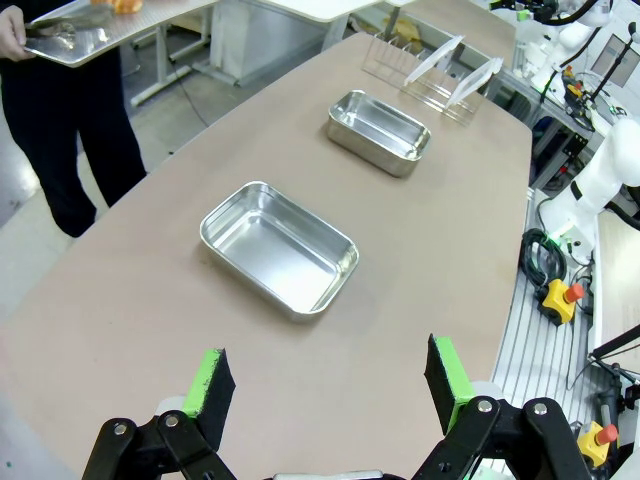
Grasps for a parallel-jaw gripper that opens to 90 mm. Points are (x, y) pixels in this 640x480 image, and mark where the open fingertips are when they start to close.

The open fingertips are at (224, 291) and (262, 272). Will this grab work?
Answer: Yes

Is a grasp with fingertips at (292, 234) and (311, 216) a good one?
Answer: Yes

